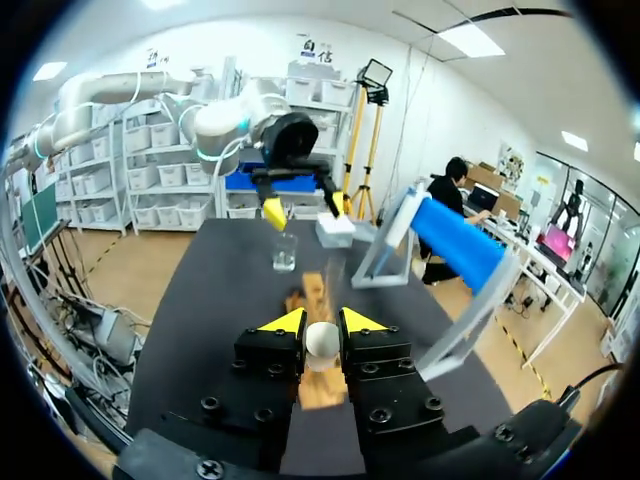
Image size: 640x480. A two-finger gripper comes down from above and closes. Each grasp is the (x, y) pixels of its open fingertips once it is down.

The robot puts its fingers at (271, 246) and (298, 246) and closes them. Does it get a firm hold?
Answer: Yes

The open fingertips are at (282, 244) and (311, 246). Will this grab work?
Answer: No

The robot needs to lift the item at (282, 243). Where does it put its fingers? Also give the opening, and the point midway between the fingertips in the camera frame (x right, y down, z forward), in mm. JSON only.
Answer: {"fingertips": [[269, 249], [300, 250]], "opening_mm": 79, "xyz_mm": [-101, 40, 536]}

